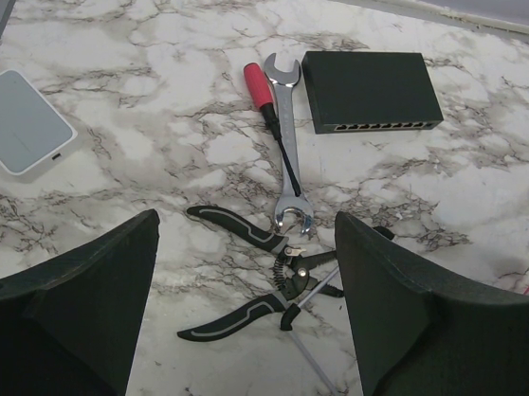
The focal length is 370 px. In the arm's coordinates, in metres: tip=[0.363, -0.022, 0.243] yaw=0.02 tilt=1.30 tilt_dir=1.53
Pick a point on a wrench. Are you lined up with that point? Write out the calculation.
Wrench: pixel (283, 82)
Going straight down, the gripper lands at: (209, 287)
Error right in the picture ≈ 0.075 m
Error up in the picture ≈ 0.236 m
Picture right, in the arm's axes = (cos(yaw), sin(yaw)) = (cos(0.02), sin(0.02)) = (1.000, 0.020)
Picture up, in the arm's axes = (-sin(yaw), cos(yaw)) = (-0.020, 1.000)
Move = error right · picture right + error up · picture up = 0.075 · (1.000, 0.020) + 0.236 · (-0.020, 1.000) = (0.070, 0.237) m
Goal = tip + move = (0.363, -0.022) + (0.070, 0.237) = (0.433, 0.215) m
Length of the move = √(0.070² + 0.237²) = 0.247 m
Lined up (within 0.02 m)? 0.247 ≥ 0.02, so no
